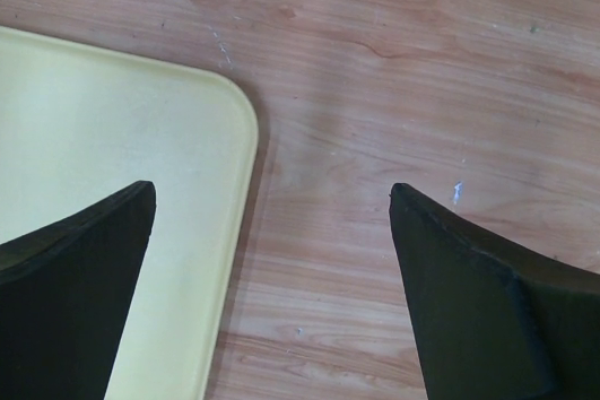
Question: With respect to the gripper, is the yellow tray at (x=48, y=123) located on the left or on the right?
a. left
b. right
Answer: a

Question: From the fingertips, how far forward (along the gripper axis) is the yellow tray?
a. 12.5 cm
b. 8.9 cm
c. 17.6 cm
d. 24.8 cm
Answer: b

